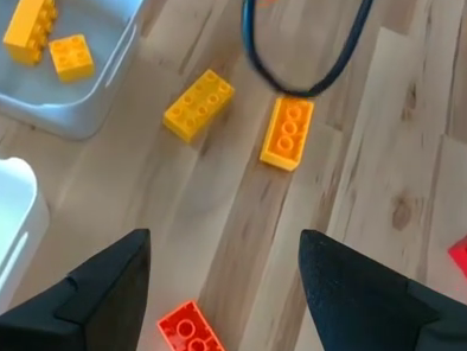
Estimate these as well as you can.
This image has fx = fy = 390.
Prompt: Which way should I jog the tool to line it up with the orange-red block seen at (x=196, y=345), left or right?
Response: Left

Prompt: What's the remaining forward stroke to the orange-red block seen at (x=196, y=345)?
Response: About 12.6 cm

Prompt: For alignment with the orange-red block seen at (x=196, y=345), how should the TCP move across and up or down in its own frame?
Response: Left by 1.1 cm / down by 15.2 cm

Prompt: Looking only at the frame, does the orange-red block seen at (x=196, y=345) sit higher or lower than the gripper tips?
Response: Lower

